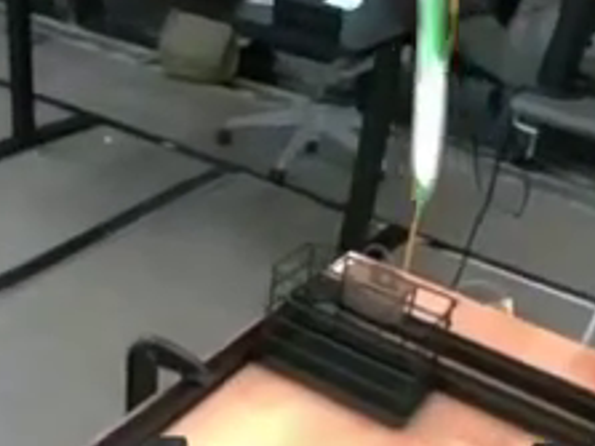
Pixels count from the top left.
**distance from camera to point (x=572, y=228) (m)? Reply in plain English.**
Somewhere near 3.2 metres.

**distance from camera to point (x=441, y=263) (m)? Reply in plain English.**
Somewhere near 2.8 metres.

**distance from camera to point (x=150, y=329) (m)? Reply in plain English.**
Somewhere near 2.2 metres.

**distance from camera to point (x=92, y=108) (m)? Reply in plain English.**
Somewhere near 3.6 metres.

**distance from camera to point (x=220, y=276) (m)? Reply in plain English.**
Somewhere near 2.5 metres.

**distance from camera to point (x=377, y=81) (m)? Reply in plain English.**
Somewhere near 2.3 metres.

